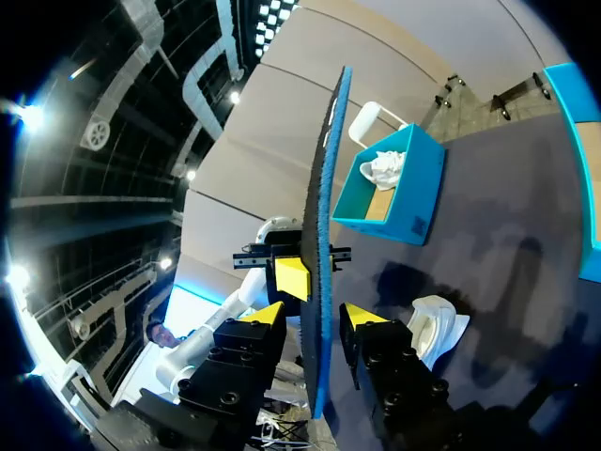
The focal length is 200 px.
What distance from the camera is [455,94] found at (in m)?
1.316

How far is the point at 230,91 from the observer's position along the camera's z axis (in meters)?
4.186

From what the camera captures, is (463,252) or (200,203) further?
(200,203)

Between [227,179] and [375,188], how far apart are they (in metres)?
1.334

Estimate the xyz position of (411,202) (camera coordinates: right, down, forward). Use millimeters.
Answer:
(234, -68, 430)

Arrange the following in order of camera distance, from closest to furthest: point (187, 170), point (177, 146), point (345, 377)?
point (345, 377), point (177, 146), point (187, 170)

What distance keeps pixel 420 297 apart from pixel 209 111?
5.733 m

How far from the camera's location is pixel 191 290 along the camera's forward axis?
1816 millimetres

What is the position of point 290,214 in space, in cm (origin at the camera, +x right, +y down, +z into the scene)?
(-20.8, -14.7, 176.5)

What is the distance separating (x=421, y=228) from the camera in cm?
44.5

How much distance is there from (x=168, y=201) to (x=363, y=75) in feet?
18.986

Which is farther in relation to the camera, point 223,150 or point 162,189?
point 162,189

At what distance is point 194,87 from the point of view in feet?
9.841

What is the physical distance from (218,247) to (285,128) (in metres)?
1.324

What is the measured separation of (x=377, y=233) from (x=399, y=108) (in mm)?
1806

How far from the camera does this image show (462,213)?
0.360 meters

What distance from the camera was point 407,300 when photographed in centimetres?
43.4

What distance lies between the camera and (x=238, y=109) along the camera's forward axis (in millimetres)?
1560

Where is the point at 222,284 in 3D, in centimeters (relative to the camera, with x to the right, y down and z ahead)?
(-99.8, 57.9, 193.7)

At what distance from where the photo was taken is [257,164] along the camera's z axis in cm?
171.5

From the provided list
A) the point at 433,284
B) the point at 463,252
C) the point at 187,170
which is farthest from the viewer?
the point at 187,170

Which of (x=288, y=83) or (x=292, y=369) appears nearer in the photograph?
(x=292, y=369)

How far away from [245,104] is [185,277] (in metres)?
1.912
